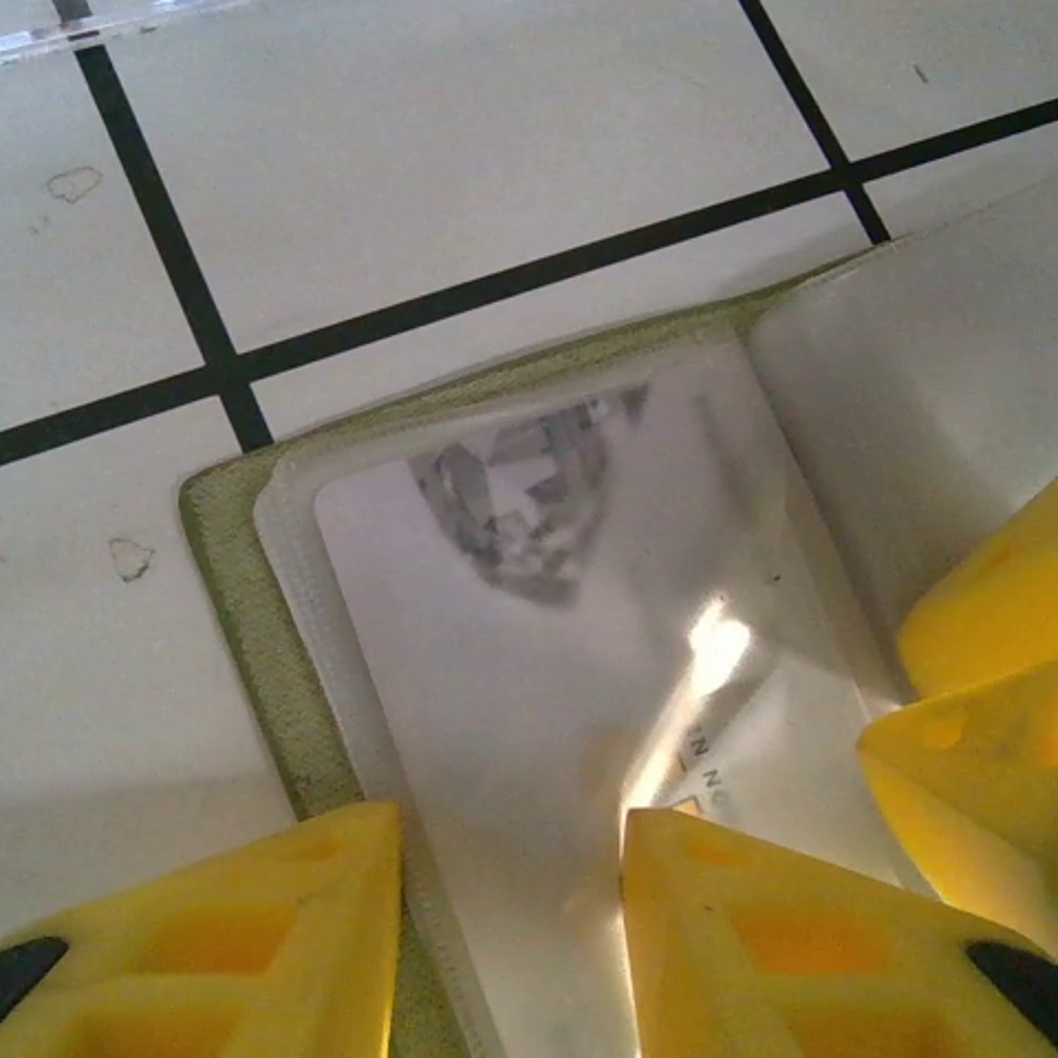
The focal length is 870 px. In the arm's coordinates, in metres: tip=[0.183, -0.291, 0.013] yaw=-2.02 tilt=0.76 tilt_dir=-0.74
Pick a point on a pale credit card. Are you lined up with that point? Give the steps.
Pale credit card: at (527, 662)
Where the gripper would land, going straight down: (502, 848)
Gap right in the picture: about 0.003 m
Gap up in the picture: about 0.021 m
Picture right, in the arm's axes = (cos(yaw), sin(yaw)) = (cos(-2.02), sin(-2.02)) = (-0.434, -0.901)
Picture up, in the arm's axes = (-sin(yaw), cos(yaw)) = (0.901, -0.434)
Move = gap right * picture right + gap up * picture up = 0.003 * (-0.434, -0.901) + 0.021 * (0.901, -0.434) = (0.018, -0.012) m
Target = tip + move = (0.183, -0.291) + (0.018, -0.012) = (0.201, -0.303) m
Distance to move = sqrt(0.018^2 + (-0.012)^2) = 0.022 m
Lined up (within 0.02 m)? 0.022 >= 0.02, so no
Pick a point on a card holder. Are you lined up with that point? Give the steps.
Card holder: at (230, 554)
Where the gripper would land, going straight down: (502, 848)
Gap right in the picture: about -0.031 m
Gap up in the picture: about 0.033 m
Picture right, in the arm's axes = (cos(yaw), sin(yaw)) = (cos(-2.02), sin(-2.02)) = (-0.434, -0.901)
Picture up, in the arm's axes = (-sin(yaw), cos(yaw)) = (0.901, -0.434)
Move = gap right * picture right + gap up * picture up = -0.031 * (-0.434, -0.901) + 0.033 * (0.901, -0.434) = (0.043, 0.014) m
Target = tip + move = (0.183, -0.291) + (0.043, 0.014) = (0.226, -0.277) m
Distance to move = sqrt(0.043^2 + 0.014^2) = 0.045 m
Lined up (within 0.02 m)? 0.045 >= 0.02, so no
